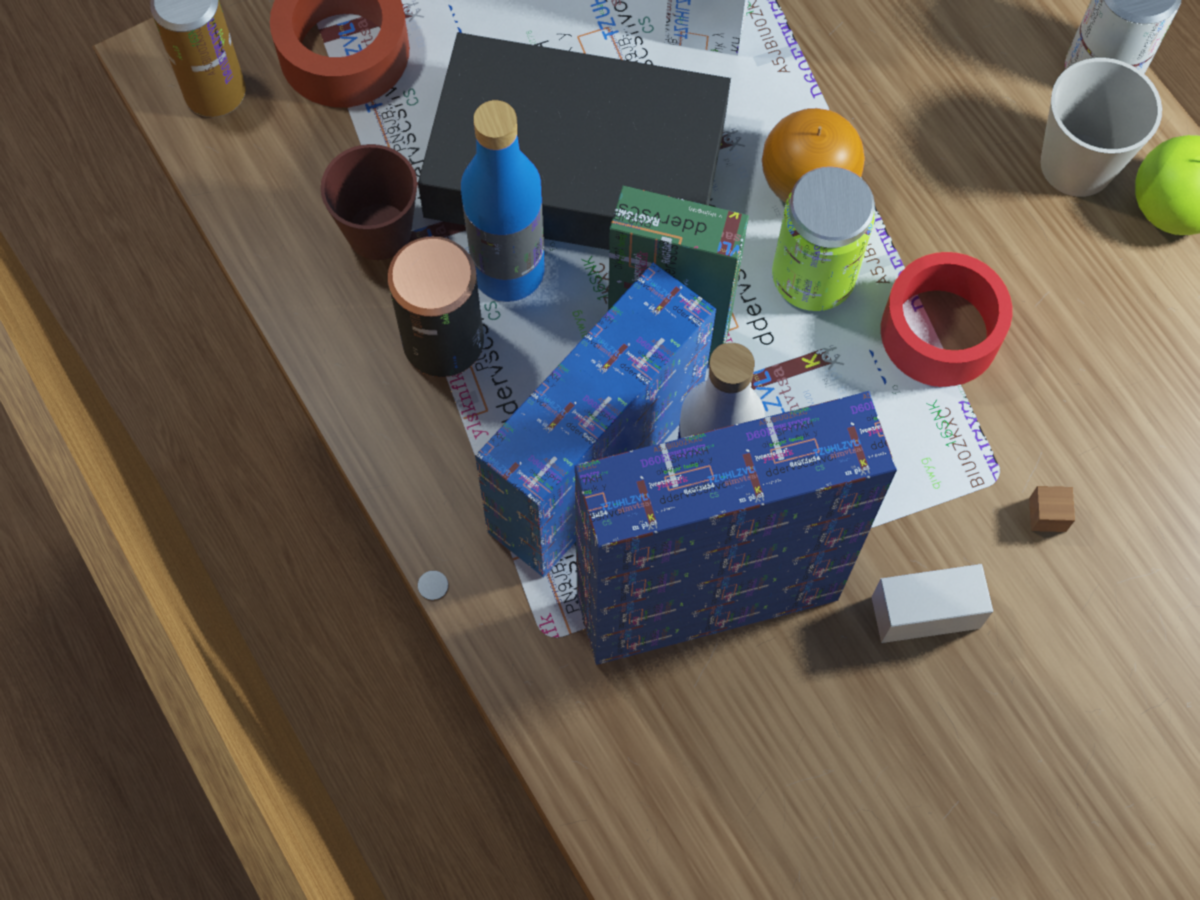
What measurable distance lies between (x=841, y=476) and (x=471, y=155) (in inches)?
19.46

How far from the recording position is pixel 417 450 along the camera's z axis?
1.43 meters

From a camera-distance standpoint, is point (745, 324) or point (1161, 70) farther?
point (1161, 70)

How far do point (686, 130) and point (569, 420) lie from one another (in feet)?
1.09

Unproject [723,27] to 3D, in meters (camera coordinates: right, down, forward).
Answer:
(0.104, -0.357, 1.530)

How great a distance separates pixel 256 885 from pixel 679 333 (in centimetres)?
53.6

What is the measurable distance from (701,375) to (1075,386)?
311mm

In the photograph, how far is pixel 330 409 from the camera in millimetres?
1442

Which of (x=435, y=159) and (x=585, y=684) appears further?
(x=435, y=159)

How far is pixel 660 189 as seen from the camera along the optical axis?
1.45 meters

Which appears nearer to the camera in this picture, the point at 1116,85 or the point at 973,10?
the point at 1116,85

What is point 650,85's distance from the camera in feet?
4.87

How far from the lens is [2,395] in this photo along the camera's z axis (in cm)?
99.8

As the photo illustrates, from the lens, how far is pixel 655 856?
1.32 meters

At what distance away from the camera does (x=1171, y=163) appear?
1.45m

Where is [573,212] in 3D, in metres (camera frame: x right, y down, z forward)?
(-0.021, -0.190, 1.446)

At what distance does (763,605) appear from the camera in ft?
4.39
